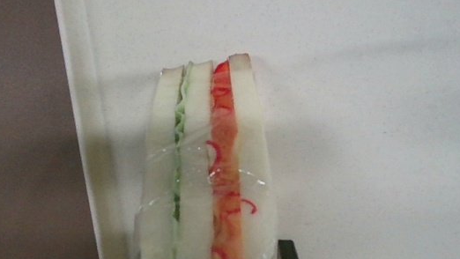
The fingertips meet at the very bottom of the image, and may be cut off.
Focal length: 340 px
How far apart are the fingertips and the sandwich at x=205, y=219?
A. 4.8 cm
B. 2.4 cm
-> A.
